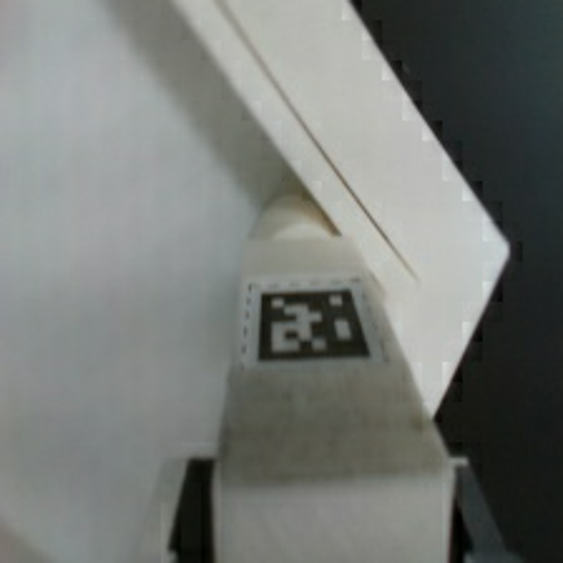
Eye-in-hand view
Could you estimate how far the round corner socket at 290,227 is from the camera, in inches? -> 4.7 inches.
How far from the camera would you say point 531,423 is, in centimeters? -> The depth is 16.3 centimeters.
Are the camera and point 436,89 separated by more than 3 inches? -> yep
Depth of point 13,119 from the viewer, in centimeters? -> I'd say 12.8 centimeters.
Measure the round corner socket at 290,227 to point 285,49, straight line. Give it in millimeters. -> About 29 millimeters apart.
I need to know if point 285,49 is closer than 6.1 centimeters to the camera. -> nope
